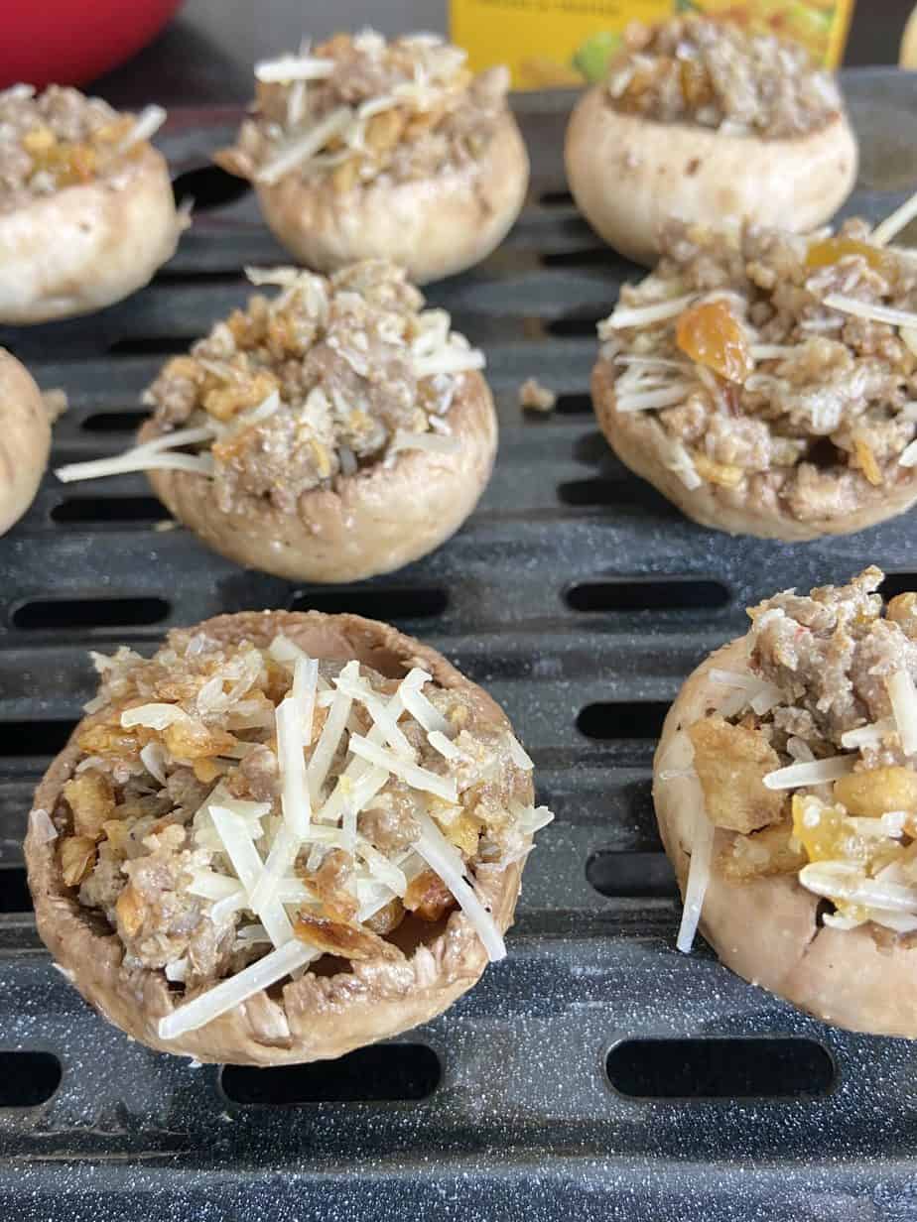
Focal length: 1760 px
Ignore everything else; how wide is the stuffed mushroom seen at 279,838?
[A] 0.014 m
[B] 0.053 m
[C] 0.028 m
B
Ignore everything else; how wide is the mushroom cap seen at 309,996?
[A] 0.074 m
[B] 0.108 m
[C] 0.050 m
C
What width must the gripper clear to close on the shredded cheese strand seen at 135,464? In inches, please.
0.1 in
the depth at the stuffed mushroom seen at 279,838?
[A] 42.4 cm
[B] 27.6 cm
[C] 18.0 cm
C
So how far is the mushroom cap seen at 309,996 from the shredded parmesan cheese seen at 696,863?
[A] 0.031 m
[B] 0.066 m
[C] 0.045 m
C
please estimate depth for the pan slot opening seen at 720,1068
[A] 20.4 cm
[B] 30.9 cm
A
